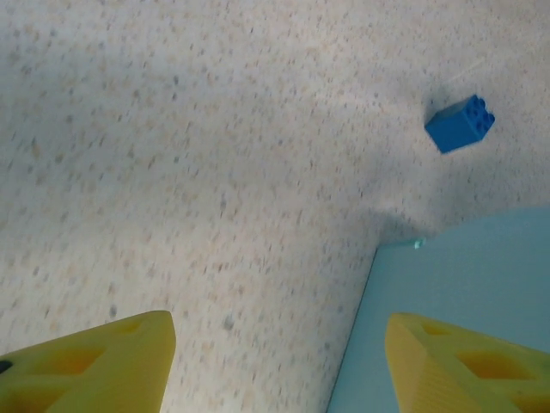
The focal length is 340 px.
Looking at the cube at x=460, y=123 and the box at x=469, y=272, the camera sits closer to the box.
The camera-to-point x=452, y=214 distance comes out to 306 millimetres.
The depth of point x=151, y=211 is 192 millimetres.
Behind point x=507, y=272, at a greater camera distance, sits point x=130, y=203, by 31 millimetres.
